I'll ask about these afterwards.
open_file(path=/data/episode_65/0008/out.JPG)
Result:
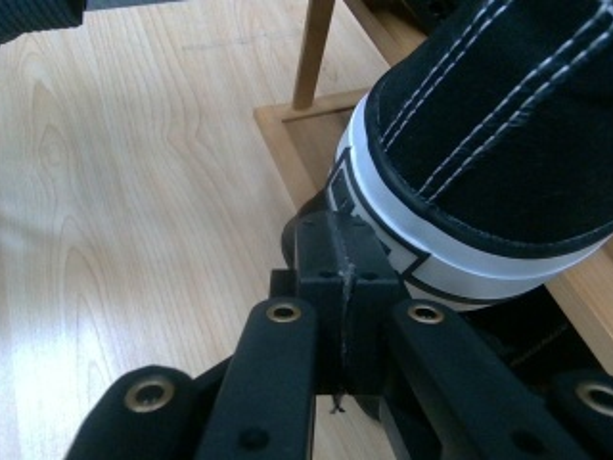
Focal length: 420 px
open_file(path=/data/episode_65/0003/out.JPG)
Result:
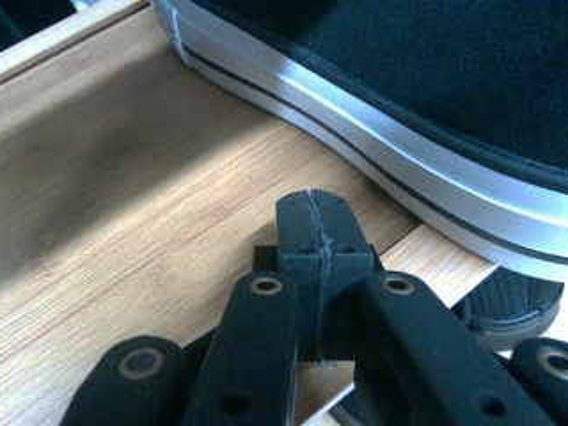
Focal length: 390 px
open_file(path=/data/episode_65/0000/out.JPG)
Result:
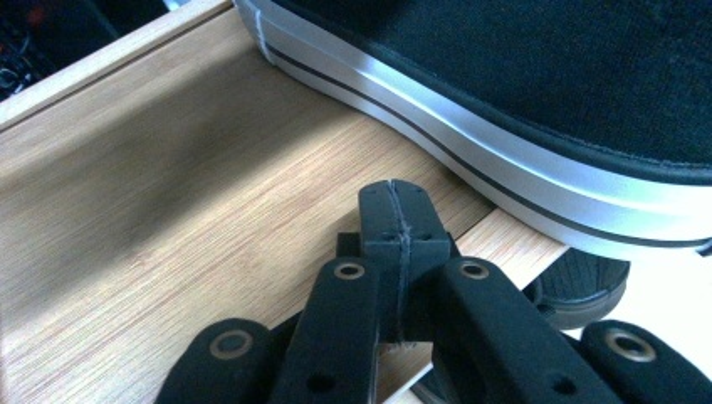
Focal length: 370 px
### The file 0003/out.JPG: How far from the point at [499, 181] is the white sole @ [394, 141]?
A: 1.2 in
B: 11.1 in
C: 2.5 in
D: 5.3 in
A: 1.2 in

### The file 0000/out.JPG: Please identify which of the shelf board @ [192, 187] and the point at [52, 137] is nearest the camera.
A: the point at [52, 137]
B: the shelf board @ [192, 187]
B: the shelf board @ [192, 187]

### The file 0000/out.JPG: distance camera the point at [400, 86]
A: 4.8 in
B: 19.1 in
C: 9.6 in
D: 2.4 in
A: 4.8 in

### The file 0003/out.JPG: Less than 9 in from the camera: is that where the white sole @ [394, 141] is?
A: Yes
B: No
A: Yes

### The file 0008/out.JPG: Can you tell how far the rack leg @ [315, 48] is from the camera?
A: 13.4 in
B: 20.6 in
A: 13.4 in

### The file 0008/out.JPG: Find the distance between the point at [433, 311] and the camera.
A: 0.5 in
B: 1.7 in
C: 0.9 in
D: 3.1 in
D: 3.1 in

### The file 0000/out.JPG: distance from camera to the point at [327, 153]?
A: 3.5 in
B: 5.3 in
B: 5.3 in

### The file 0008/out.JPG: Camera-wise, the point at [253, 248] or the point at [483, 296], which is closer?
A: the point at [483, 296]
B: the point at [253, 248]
A: the point at [483, 296]

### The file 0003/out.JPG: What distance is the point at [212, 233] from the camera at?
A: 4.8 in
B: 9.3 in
A: 4.8 in

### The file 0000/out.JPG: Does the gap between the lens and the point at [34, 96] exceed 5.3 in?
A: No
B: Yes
B: Yes

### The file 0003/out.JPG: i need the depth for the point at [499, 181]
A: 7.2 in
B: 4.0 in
B: 4.0 in

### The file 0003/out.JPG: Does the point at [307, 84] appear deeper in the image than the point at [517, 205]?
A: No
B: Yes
B: Yes

